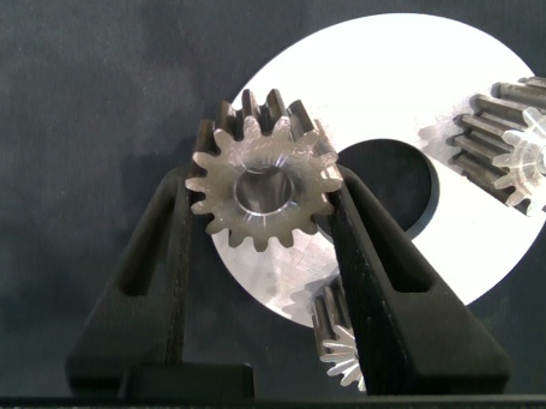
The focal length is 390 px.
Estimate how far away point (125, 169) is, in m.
0.168
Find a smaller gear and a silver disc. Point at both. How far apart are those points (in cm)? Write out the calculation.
Smaller gear: pixel (265, 196), depth ≈ 11.1 cm
Silver disc: pixel (432, 85), depth ≈ 13.7 cm
Offset in the image plane ≈ 7.4 cm
Depth offset = 13.7 - 11.1 = 2.6 cm
Distance = √(offset in the image plane² + depth offset²) = √(7.4² + 2.6²) = 7.8 cm
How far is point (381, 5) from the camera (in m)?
0.137
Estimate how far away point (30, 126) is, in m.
0.164
